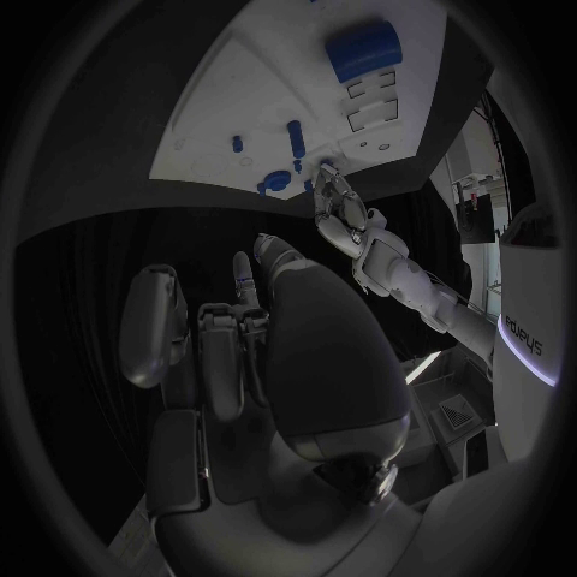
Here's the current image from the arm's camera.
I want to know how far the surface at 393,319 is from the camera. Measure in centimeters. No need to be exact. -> 101 cm from the camera.
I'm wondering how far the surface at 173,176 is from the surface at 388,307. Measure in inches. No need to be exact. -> Roughly 48 in in a straight line.
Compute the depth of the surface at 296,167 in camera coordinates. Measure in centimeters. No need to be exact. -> Approximately 28 cm.
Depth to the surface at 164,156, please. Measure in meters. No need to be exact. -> Looks like 0.16 m.
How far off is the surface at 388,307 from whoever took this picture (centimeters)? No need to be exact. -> The camera is 99 cm from the surface at 388,307.
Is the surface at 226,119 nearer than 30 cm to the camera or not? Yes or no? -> yes
